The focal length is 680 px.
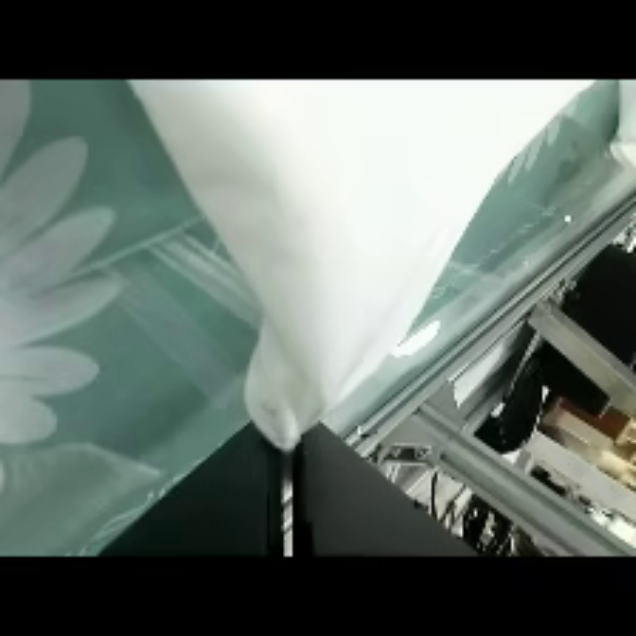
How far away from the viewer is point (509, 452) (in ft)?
2.016

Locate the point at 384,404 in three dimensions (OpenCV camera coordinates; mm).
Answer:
(53, 46, 411)

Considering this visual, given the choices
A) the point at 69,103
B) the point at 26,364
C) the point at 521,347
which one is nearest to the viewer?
the point at 69,103

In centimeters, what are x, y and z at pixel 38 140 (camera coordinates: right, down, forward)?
(-5.3, -3.9, 14.1)

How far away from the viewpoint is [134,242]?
17.8cm

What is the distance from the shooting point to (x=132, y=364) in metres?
0.206

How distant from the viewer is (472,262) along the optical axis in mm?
397

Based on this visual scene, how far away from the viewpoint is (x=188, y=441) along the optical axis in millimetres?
257

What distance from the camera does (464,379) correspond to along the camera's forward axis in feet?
1.684

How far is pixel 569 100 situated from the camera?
0.353m

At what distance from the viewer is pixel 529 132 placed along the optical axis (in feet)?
1.090

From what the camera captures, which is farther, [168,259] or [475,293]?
[475,293]

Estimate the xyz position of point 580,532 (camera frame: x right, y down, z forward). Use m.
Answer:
(0.153, 0.110, 0.368)

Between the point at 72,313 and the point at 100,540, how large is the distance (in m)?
0.109

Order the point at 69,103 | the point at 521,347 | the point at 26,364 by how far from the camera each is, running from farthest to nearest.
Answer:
the point at 521,347, the point at 26,364, the point at 69,103

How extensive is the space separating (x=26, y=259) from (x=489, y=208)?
0.275 m

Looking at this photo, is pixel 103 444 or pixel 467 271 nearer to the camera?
pixel 103 444

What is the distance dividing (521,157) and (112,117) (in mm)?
266

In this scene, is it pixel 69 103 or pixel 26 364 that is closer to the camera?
pixel 69 103

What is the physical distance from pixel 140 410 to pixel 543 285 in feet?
1.309

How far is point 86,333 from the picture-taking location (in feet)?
0.601

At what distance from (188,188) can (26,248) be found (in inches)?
1.88

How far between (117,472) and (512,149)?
0.761 ft
